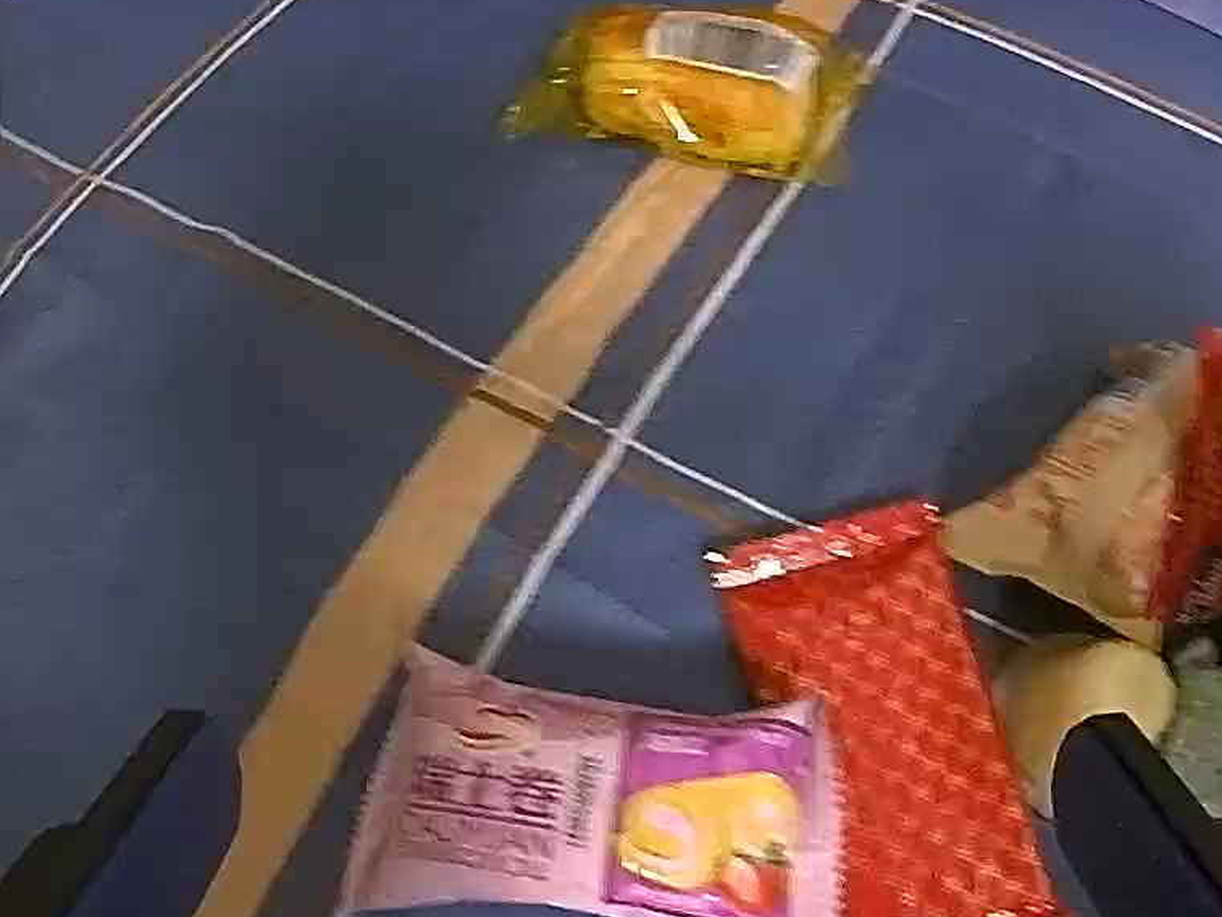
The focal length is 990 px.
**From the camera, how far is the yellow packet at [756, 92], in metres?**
Maybe 0.282 m.

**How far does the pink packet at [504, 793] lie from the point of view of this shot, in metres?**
It's roughly 0.193 m from the lens.

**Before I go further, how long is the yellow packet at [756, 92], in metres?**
0.098 m or so.

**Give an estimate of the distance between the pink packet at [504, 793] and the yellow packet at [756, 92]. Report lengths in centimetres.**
Approximately 20.7 cm.

